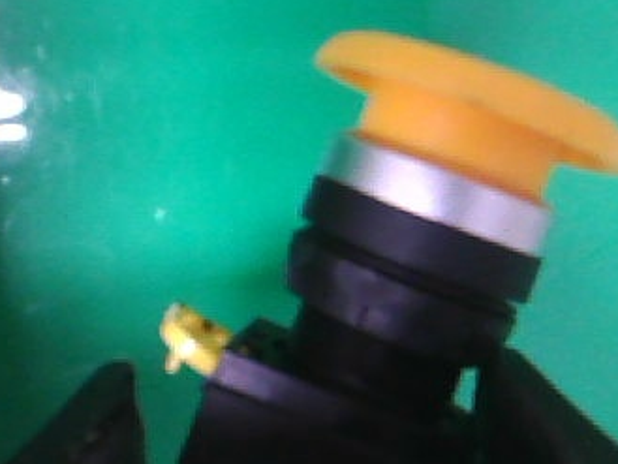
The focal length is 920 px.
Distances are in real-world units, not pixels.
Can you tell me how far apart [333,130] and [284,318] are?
0.111 feet

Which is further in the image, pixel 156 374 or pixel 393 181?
pixel 156 374

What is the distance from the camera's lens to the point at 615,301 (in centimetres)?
17.4

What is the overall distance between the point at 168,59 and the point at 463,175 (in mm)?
70

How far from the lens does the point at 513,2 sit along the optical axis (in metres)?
0.162

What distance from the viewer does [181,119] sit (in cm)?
15.4

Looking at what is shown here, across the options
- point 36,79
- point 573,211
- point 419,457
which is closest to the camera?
point 419,457

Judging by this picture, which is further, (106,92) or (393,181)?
(106,92)

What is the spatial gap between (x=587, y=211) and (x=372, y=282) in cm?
8.2

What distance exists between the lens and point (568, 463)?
3.54 inches

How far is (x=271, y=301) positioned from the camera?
0.162 metres

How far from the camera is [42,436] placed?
10.1cm

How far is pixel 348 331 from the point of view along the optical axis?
10.4 cm

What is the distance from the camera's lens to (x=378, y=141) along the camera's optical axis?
0.104 meters

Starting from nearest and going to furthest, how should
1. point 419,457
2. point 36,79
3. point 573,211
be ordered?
point 419,457
point 36,79
point 573,211

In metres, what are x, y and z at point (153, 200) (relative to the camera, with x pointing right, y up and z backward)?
(-0.026, 0.005, -0.155)

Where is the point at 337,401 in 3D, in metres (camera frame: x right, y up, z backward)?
(0.003, -0.018, -0.099)

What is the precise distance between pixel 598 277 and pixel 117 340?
88 millimetres

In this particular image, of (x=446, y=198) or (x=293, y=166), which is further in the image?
(x=293, y=166)

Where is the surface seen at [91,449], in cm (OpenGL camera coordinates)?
(-2.3, -2.3, -9.9)

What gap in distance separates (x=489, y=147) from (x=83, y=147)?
7.6cm

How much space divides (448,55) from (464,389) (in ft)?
0.208

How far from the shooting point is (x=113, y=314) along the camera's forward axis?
15.7 cm
